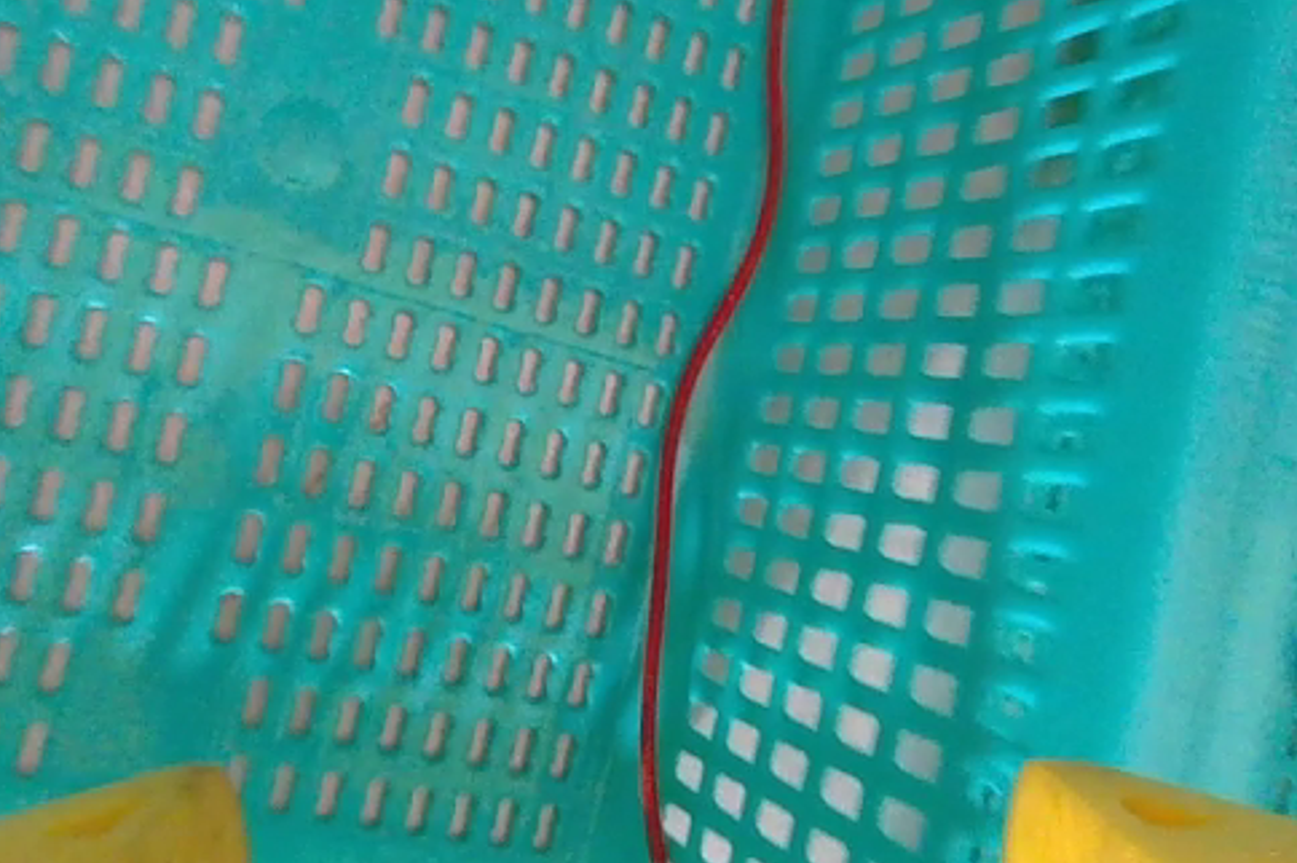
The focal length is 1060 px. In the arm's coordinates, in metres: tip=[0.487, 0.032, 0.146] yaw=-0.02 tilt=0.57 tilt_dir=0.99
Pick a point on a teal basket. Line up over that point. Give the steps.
Teal basket: at (258, 162)
Going straight down, the gripper lands at: (426, 622)
Gap right in the image ≈ -0.031 m
Gap up in the image ≈ 0.089 m
Image right, in the arm's axes = (cos(yaw), sin(yaw)) = (cos(-0.02), sin(-0.02)) = (1.000, -0.020)
Image up, in the arm's axes = (-sin(yaw), cos(yaw)) = (0.020, 1.000)
Move = gap right · image right + gap up · image up = -0.031 · (1.000, -0.020) + 0.089 · (0.020, 1.000) = (-0.029, 0.090) m
Goal = tip + move = (0.487, 0.032) + (-0.029, 0.090) = (0.458, 0.122) m
Distance to move = √((-0.029)² + 0.090²) = 0.095 m
Already lined up (within 0.02 m)? 0.095 ≥ 0.02, so no
